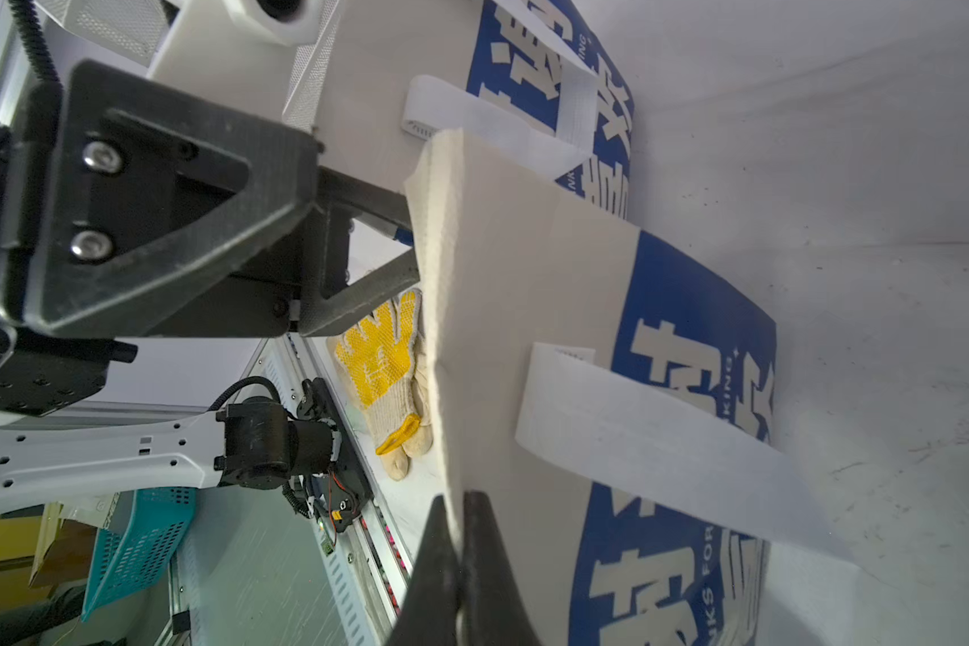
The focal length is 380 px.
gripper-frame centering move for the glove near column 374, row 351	11.1 centimeters left and 19.1 centimeters down
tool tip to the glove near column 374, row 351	41.5 centimeters
